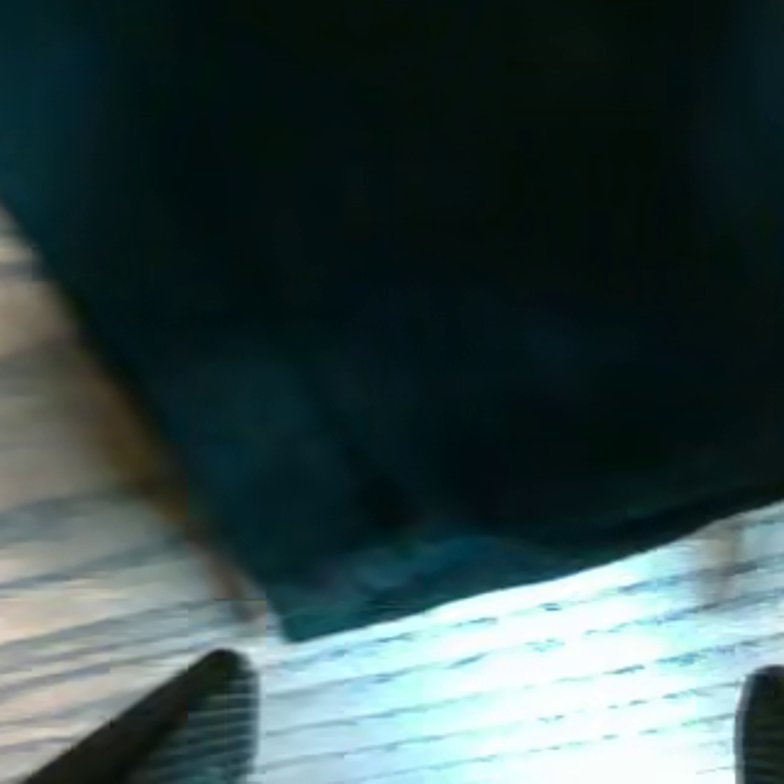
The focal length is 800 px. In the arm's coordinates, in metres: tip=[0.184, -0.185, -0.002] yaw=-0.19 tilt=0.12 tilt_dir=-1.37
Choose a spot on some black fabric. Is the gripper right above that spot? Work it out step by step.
Black fabric: pixel (545, 257)
Spot straight below the gripper: (493, 637)
Offset right in the picture: about 0.005 m
Offset up in the picture: about 0.052 m
Picture right, in the arm's axes = (cos(yaw), sin(yaw)) = (cos(-0.19), sin(-0.19)) = (0.982, -0.189)
Picture up, in the arm's axes = (-sin(yaw), cos(yaw)) = (0.189, 0.982)
Move = offset right * picture right + offset up * picture up = 0.005 * (0.982, -0.189) + 0.052 * (0.189, 0.982) = (0.015, 0.050) m
New position = tip + move = (0.184, -0.185) + (0.015, 0.050) = (0.199, -0.135) m
Length of the move = sqrt(0.015^2 + 0.050^2) = 0.052 m
Lined up (within 0.02 m)? 0.052 >= 0.02, so no
